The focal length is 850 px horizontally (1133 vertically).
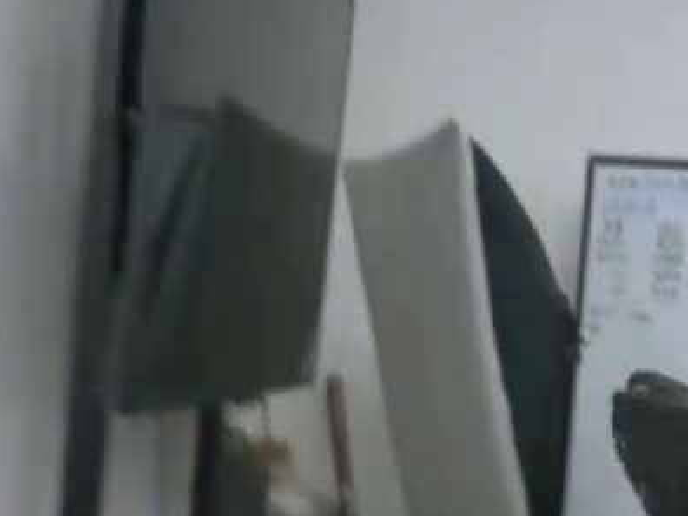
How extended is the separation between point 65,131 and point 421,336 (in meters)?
0.944

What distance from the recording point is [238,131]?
3.172ft

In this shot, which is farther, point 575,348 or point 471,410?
point 575,348

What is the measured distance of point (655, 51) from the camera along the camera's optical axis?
8.816 feet

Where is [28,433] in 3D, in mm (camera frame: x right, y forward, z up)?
(-369, 937, -153)

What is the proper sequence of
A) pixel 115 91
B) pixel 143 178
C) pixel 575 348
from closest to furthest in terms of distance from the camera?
pixel 143 178
pixel 115 91
pixel 575 348

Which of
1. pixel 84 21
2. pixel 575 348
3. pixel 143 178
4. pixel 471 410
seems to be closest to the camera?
pixel 143 178

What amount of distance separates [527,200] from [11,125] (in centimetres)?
205.8

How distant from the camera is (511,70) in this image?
2.772 metres

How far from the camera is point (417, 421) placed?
6.069 feet

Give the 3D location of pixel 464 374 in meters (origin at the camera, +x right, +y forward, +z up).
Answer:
(0.221, 1.641, -0.169)

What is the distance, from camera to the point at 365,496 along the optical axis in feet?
9.332

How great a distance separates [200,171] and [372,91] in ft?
6.719

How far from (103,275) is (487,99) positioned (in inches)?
79.70

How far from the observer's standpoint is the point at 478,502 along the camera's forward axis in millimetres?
1697

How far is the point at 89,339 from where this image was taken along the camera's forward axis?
0.909m

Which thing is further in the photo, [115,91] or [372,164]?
[372,164]

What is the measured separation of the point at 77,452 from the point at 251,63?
1.279ft

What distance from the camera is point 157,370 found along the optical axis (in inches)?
30.40

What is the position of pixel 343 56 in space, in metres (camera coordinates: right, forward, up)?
(-0.008, 1.583, 0.267)

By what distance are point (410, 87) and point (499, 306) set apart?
4.264 feet

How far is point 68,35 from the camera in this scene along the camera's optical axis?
992 mm

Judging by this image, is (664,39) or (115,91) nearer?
(115,91)
